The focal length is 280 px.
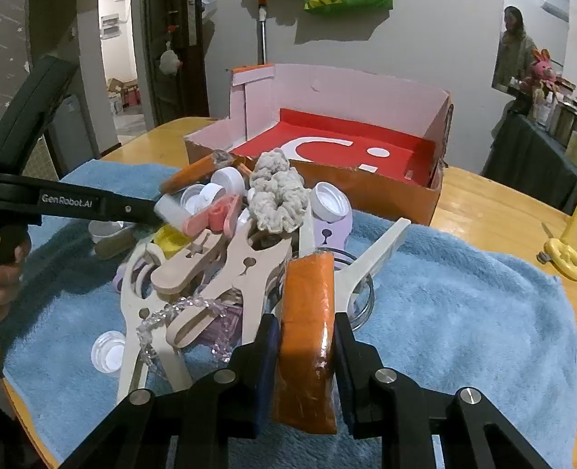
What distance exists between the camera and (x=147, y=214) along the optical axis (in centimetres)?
19.9

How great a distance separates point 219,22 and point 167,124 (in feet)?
3.37

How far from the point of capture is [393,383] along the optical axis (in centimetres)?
6.9

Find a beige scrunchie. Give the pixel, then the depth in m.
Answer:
[280,199], 0.174 m

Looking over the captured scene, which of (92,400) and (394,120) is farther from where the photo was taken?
(394,120)

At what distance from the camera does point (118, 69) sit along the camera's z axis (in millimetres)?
3701

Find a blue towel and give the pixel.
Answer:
[465, 306]

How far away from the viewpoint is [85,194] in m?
0.13

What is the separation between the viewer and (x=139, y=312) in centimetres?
14.7

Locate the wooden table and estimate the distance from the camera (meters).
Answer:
[510, 215], 0.281 meters

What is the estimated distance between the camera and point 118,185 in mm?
321

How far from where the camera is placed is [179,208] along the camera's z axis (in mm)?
200

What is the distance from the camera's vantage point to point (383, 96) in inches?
14.02

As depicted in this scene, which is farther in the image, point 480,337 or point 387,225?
point 387,225

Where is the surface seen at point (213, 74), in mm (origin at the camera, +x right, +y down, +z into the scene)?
(-418, -873, 1324)

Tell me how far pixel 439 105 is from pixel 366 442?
39.2cm

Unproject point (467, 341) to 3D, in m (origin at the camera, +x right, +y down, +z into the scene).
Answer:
(0.121, 0.071, 0.151)

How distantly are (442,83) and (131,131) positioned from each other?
3.46 m

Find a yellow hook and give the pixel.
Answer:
(566, 250)

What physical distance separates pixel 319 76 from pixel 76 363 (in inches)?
17.94

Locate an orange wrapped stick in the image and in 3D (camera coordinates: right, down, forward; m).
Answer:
(307, 338), at (0.007, 0.040, 0.104)

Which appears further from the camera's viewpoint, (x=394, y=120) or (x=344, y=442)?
(x=394, y=120)
